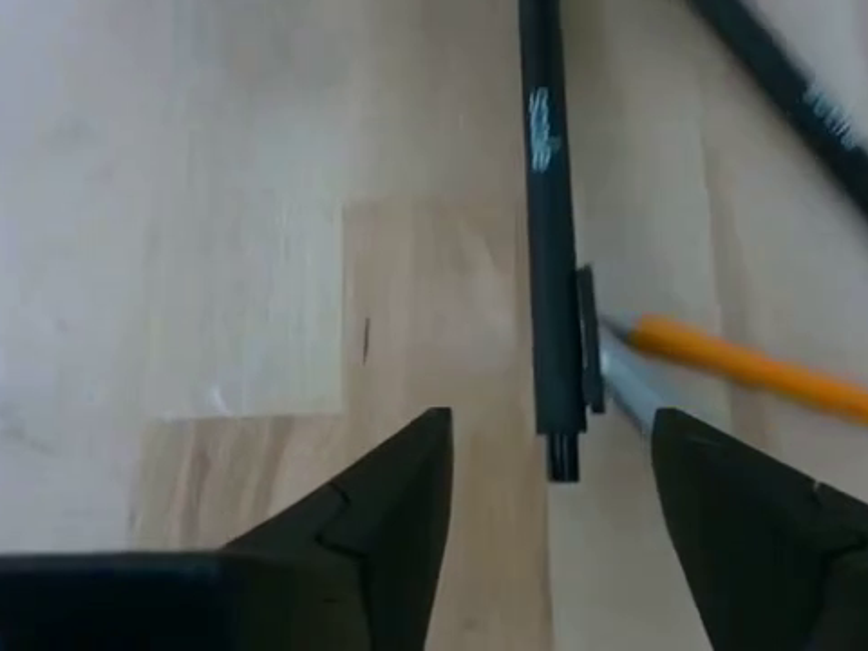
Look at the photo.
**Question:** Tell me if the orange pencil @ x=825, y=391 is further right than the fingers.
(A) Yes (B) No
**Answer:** A

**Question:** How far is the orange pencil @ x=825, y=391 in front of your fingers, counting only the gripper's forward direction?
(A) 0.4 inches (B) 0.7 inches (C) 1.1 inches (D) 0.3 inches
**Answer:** C

